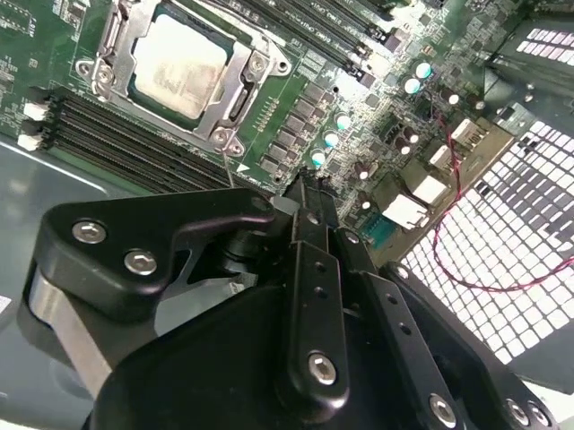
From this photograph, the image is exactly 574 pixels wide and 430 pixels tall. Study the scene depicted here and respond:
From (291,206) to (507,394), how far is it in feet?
0.27

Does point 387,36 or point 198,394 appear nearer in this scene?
point 198,394

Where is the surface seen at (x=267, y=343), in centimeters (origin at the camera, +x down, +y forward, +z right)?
(2.6, 7.1, -0.4)

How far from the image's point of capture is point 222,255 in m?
0.11

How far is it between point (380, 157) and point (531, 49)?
90mm

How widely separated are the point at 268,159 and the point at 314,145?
1.15 inches

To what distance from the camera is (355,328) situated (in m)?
0.09

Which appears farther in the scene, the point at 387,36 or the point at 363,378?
the point at 387,36

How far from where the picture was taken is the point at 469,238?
0.18m

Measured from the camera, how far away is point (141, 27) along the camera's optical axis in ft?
0.58

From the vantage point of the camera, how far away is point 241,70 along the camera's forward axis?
18.9 centimetres

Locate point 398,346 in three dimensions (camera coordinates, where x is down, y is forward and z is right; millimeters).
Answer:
(28, 75, 24)

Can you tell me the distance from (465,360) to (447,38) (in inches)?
6.54

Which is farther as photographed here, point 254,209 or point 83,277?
point 254,209

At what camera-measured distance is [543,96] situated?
167mm

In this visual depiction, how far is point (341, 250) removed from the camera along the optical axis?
0.12m

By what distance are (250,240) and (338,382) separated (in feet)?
0.18

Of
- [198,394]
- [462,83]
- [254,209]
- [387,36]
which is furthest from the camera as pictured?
[462,83]

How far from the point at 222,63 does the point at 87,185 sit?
116 millimetres

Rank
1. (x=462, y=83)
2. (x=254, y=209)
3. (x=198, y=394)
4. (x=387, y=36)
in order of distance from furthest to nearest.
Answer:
(x=462, y=83), (x=387, y=36), (x=254, y=209), (x=198, y=394)

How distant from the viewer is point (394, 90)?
0.20 meters

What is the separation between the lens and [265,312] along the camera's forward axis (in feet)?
0.26

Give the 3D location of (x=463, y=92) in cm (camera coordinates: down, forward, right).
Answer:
(-6.8, 20.0, 10.1)
